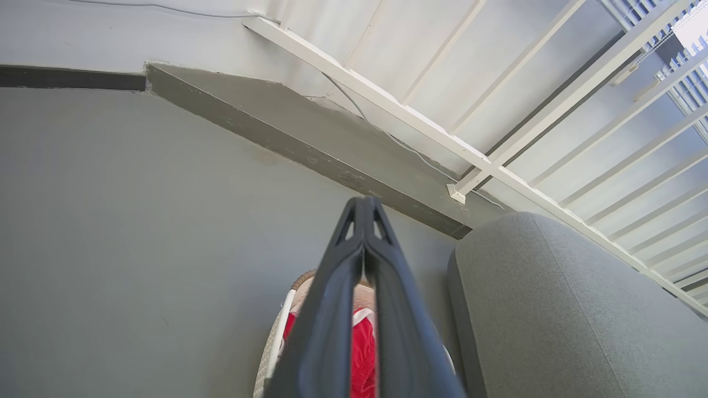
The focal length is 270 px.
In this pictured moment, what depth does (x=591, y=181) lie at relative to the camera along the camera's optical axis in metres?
0.953

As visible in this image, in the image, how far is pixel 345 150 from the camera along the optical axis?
0.808 m

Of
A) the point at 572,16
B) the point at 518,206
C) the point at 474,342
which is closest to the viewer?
the point at 474,342

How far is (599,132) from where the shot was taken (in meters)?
0.817

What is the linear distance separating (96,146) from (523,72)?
1.184 m

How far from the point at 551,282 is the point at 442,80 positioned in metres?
0.715

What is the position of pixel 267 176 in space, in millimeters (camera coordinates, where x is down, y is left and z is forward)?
(-34, 212, 676)

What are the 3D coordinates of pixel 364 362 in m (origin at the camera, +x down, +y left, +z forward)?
(0.265, -0.018, 0.410)

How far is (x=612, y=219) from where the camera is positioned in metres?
1.037

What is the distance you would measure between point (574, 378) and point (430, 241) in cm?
49.6

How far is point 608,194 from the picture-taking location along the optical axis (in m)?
0.979

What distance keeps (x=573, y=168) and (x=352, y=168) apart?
2.610 ft

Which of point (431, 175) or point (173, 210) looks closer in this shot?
point (173, 210)

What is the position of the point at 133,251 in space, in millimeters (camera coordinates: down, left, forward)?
(100, 354, 424)

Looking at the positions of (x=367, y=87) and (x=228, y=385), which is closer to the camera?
(x=228, y=385)

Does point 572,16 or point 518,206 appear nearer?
point 572,16

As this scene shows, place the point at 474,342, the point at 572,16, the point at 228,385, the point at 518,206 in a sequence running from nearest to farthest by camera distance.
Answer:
1. the point at 228,385
2. the point at 474,342
3. the point at 572,16
4. the point at 518,206

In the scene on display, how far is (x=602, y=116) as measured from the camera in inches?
34.31

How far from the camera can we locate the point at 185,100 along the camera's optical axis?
0.653m

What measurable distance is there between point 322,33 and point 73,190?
695mm

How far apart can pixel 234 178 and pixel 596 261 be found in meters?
0.806

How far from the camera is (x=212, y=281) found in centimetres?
46.1

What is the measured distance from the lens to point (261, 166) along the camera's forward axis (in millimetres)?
687
